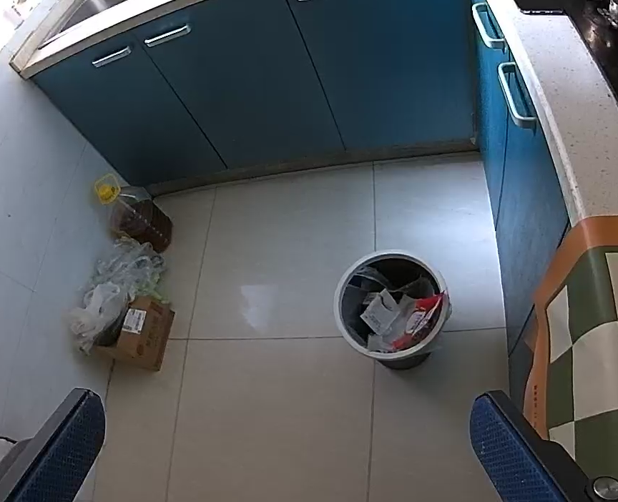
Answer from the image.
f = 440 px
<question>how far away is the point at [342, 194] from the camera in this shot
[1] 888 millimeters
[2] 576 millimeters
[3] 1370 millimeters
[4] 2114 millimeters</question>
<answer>[3] 1370 millimeters</answer>
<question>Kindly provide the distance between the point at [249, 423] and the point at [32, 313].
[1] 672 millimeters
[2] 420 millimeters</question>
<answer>[1] 672 millimeters</answer>
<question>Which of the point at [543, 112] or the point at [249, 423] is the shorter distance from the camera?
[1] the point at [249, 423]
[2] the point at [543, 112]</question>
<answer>[2] the point at [543, 112]</answer>
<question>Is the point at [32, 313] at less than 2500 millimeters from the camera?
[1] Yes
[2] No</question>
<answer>[1] Yes</answer>
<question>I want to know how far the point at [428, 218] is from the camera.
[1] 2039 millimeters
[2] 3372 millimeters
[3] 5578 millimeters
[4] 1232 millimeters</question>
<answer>[4] 1232 millimeters</answer>
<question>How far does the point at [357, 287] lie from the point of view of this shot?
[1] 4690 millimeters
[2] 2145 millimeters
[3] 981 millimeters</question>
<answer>[3] 981 millimeters</answer>
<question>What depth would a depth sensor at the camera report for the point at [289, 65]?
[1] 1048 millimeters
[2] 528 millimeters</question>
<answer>[1] 1048 millimeters</answer>
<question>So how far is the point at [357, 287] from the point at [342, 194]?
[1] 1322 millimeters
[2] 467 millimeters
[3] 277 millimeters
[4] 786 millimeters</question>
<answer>[2] 467 millimeters</answer>
